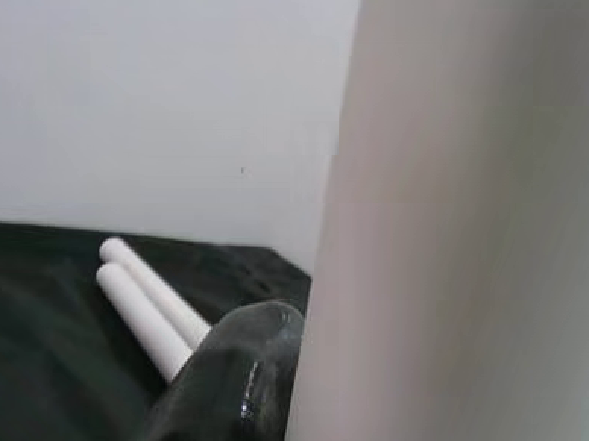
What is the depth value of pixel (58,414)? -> Looks like 373mm.
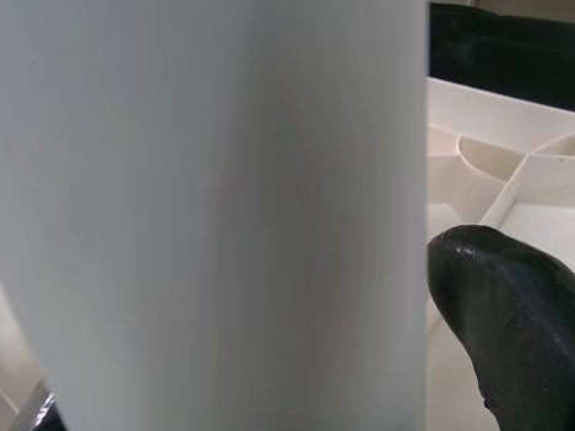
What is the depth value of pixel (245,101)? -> Looks like 45mm.
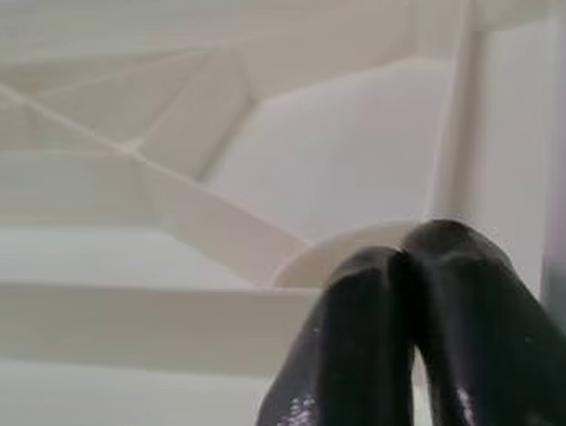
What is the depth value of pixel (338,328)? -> Looks like 69mm.
